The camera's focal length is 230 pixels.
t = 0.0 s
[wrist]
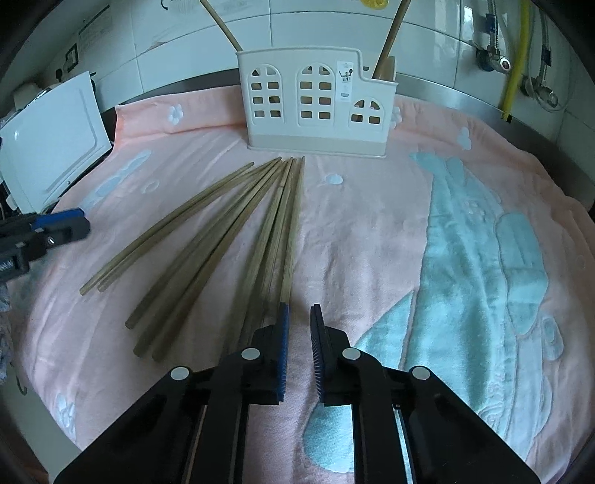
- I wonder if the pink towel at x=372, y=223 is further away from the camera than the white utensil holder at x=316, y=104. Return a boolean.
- false
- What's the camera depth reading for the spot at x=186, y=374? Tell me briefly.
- About 5.8 centimeters from the camera.
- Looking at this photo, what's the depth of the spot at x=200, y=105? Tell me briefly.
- 34.3 centimeters from the camera.
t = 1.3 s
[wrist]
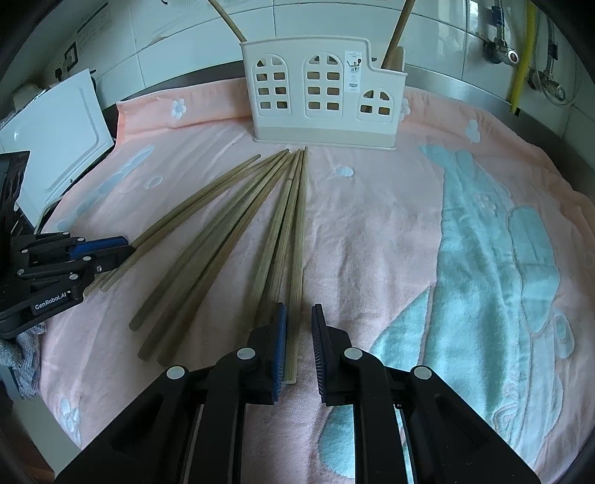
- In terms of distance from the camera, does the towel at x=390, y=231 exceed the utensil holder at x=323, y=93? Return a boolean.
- false
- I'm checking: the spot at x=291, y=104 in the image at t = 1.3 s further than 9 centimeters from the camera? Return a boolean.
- true
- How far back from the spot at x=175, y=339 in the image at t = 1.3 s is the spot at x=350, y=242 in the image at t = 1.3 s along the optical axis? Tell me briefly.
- My estimate is 4.1 centimeters.
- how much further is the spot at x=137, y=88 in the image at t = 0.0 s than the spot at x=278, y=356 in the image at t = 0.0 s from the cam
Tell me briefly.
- 26.7 centimeters more distance.
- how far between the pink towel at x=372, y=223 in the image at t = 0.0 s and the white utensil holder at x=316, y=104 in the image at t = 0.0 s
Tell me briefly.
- My estimate is 15.9 centimeters.
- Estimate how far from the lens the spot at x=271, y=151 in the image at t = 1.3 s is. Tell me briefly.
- It's 25.8 centimeters away.
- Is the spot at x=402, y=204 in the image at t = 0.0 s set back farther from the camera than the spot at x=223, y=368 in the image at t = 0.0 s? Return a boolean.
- true
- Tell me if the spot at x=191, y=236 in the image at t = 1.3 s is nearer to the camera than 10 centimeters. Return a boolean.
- false
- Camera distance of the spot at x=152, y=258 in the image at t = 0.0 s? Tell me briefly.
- Maybe 16.8 centimeters.
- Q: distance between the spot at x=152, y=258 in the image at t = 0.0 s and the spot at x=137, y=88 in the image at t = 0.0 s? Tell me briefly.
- That's roughly 51.0 centimeters.
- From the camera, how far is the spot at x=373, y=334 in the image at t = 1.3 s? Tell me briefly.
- 11.8 centimeters, roughly.
